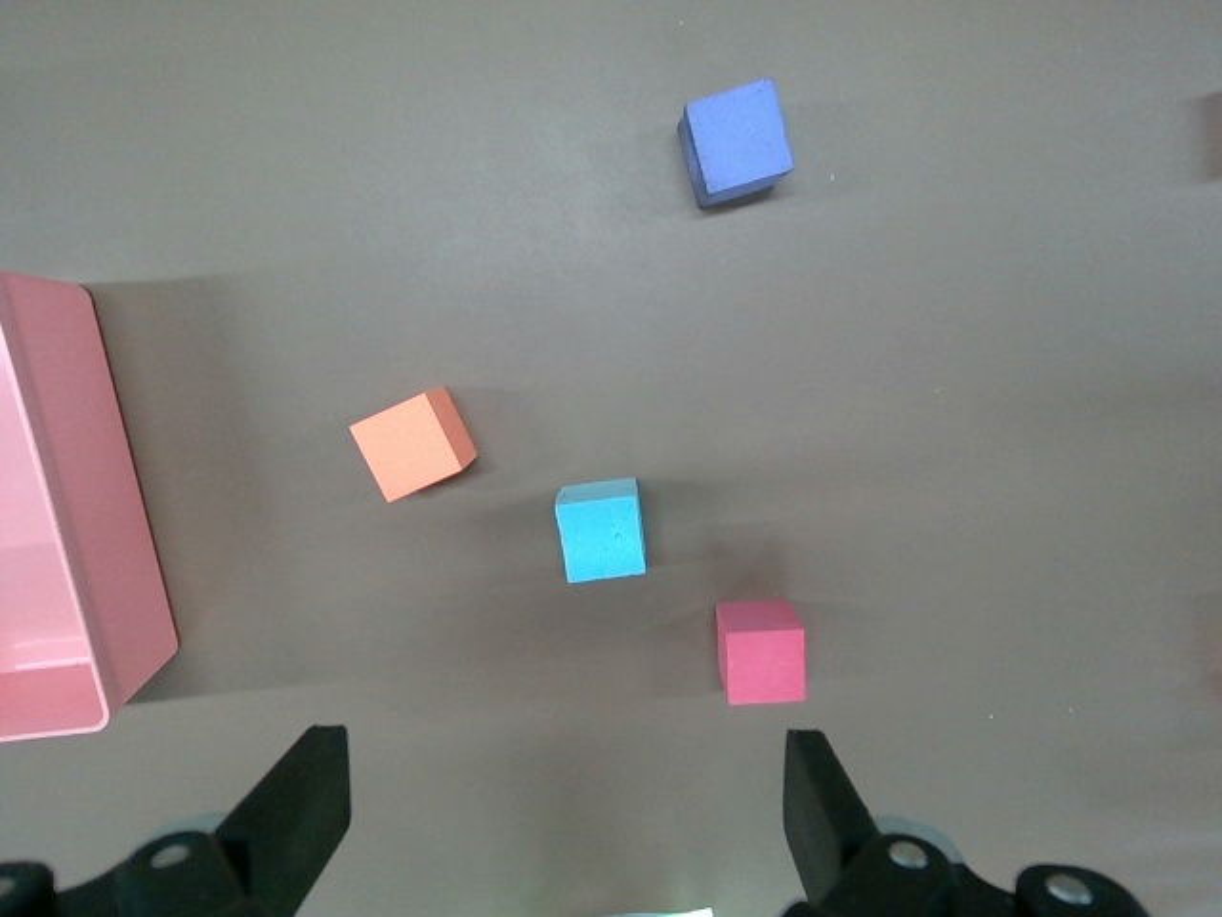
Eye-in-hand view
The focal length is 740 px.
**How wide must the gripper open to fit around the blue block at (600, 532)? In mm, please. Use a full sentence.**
The blue block at (600, 532) is approximately 59 mm in width.

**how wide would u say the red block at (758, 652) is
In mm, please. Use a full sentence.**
A grasp on the red block at (758, 652) requires a jaw opening of about 65 mm.

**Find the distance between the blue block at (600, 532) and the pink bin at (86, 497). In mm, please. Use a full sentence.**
As the crow flies, the blue block at (600, 532) to the pink bin is 364 mm.

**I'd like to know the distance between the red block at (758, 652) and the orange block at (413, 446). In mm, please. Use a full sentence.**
In the real scene, the red block at (758, 652) and the orange block at (413, 446) are separated by 293 mm, point to point.

